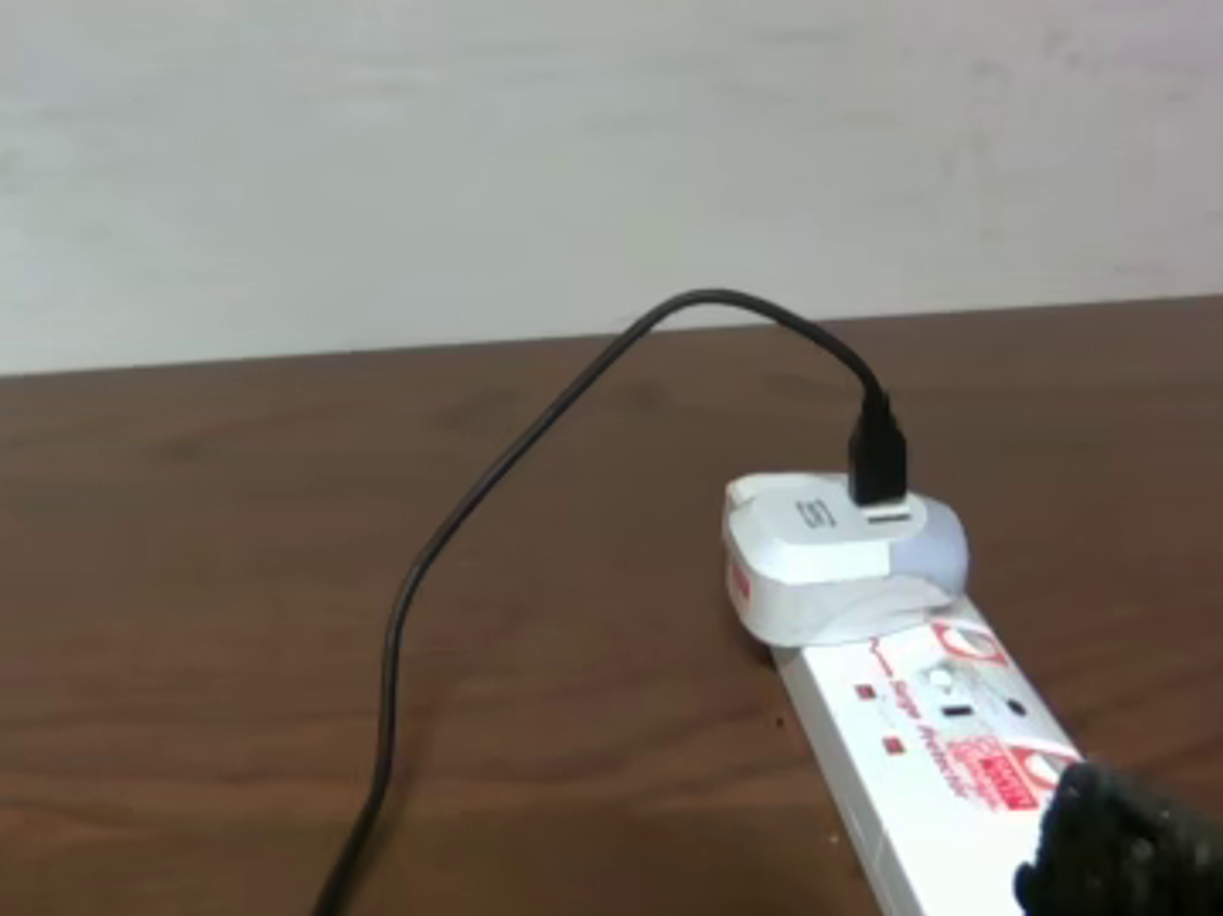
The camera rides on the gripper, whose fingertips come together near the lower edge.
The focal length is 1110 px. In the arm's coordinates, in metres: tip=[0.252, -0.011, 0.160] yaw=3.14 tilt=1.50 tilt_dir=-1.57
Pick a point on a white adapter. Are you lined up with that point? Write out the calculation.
White adapter: pixel (941, 740)
Where the gripper would land if it went straight down: below the image
Offset right in the image ≈ 0.126 m
Offset up in the image ≈ 0.170 m
Image right, in the arm's axes = (cos(yaw), sin(yaw)) = (cos(3.14), sin(3.14)) = (-1.000, 0.002)
Image up, in the arm's axes = (-sin(yaw), cos(yaw)) = (-0.002, -1.000)
Move = offset right × image right + offset up × image up = 0.126 × (-1.000, 0.002) + 0.170 × (-0.002, -1.000) = (-0.126, -0.170) m
New position = tip + move = (0.252, -0.011) + (-0.126, -0.170) = (0.126, -0.181) m
Length of the move = √((-0.126)² + (-0.170)²) = 0.212 m
Lined up (within 0.02 m)? 0.212 ≥ 0.02, so no
